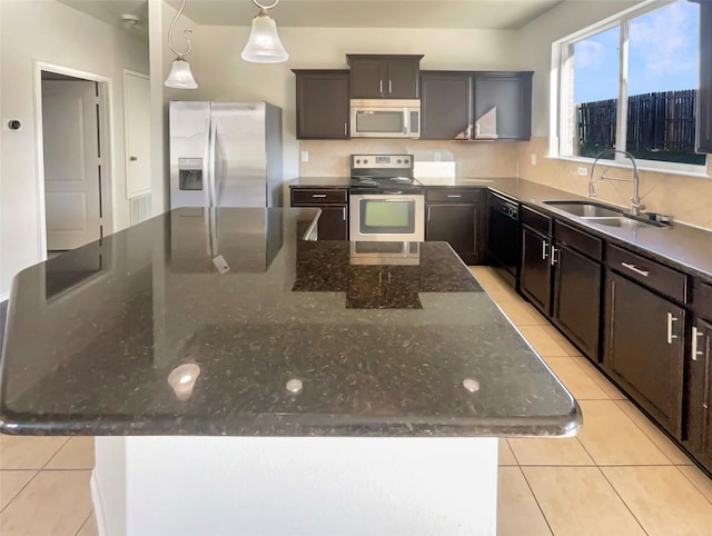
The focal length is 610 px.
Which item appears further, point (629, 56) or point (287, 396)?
point (629, 56)

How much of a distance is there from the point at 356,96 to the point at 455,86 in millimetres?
980

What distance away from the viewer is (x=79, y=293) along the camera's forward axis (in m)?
1.61

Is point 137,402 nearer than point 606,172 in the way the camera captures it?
Yes

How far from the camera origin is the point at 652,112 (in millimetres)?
3844

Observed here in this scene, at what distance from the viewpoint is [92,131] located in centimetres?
675

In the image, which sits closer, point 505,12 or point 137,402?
point 137,402

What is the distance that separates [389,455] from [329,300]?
1.66 ft

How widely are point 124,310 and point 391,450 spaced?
722mm

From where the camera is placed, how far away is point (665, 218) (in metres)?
3.43

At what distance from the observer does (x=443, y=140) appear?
6152 mm

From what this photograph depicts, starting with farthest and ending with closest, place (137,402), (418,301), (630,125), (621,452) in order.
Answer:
1. (630,125)
2. (621,452)
3. (418,301)
4. (137,402)

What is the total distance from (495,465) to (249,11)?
530 cm

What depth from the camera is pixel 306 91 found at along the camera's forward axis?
19.3 ft

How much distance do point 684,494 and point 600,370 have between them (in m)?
1.16

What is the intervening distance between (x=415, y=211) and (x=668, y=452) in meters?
3.59

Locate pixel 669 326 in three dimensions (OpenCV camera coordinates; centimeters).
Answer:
(127, 24, 247)

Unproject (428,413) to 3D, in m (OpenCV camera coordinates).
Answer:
(0.11, 0.22, 0.92)

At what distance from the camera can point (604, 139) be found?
181 inches

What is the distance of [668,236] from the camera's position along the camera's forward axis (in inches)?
116

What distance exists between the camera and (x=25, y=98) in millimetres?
5129

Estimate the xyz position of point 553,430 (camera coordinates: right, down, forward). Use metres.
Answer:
(0.29, 0.24, 0.89)

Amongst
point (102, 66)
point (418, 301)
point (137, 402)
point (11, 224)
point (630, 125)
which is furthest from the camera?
point (102, 66)
